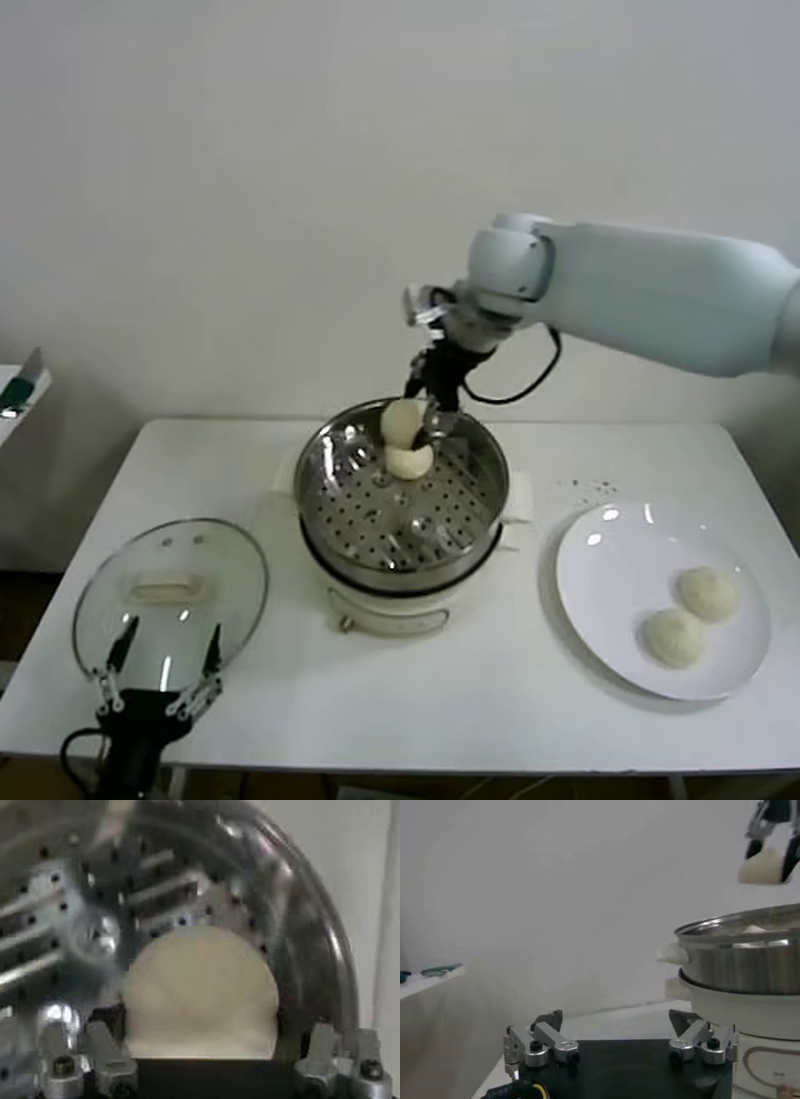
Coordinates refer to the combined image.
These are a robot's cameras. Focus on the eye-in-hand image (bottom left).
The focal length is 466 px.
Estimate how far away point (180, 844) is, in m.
0.374
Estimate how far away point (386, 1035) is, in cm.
51.1
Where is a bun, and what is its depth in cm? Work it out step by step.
Location: (197, 997)
Opposite edges: (126, 992), (277, 992)
Size in the image = 277 - 126 = 151 px
Real size ≈ 7.4 cm
Distance from the camera = focal length · real size / size in the image = 466 · 7.4 / 151 = 22.8 cm
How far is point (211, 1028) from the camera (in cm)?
21.5
